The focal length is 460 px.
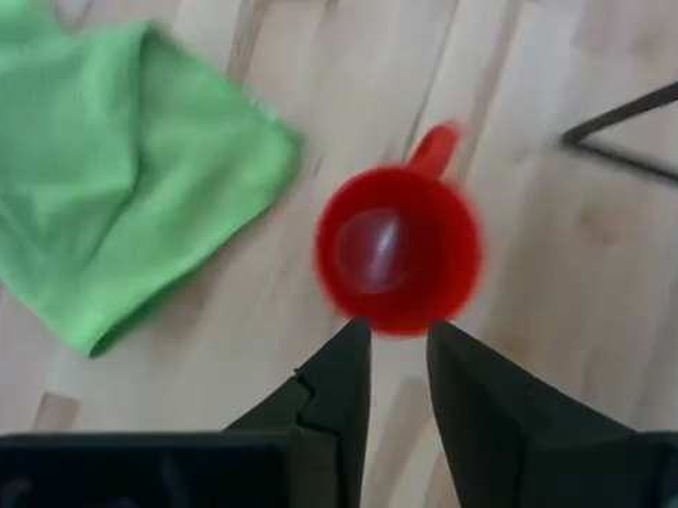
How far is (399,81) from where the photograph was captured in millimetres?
315

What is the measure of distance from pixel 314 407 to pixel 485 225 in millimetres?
281

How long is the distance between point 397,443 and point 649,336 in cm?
20.4

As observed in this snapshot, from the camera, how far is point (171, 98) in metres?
0.285

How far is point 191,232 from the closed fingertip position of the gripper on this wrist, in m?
0.220

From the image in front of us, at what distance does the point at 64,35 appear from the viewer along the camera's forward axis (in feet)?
0.955

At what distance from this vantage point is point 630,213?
32.7cm

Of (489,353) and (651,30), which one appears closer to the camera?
(489,353)

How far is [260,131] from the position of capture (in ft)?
0.967

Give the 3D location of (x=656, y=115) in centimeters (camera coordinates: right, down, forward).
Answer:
(23.6, -10.4, 32.9)

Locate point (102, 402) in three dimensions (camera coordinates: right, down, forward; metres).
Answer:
(-0.154, 0.097, 0.302)

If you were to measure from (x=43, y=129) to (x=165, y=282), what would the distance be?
4.52 inches

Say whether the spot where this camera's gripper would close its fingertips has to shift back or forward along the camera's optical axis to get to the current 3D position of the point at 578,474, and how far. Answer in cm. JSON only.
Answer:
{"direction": "back", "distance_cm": 6.5}

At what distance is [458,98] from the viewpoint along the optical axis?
1.043ft

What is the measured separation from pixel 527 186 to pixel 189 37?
25.2 cm

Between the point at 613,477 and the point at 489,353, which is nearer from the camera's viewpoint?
the point at 613,477

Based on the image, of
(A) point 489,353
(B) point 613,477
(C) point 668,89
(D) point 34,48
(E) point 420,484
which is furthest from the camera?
(E) point 420,484

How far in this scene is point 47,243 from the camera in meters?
0.282

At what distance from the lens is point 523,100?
0.321 metres

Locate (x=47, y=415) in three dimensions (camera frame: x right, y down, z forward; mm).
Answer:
(-188, 104, 300)

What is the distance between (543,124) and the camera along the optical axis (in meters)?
0.322

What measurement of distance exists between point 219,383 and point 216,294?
59 mm

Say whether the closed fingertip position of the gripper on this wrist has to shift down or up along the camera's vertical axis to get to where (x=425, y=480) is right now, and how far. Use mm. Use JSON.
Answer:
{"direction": "down", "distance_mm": 140}

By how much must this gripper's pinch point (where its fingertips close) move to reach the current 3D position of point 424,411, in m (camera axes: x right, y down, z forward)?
(0.045, 0.090, 0.208)

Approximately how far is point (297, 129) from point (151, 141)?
3.61 inches

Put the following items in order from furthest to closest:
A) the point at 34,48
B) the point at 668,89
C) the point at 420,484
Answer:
the point at 420,484
the point at 34,48
the point at 668,89

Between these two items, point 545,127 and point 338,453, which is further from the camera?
point 545,127
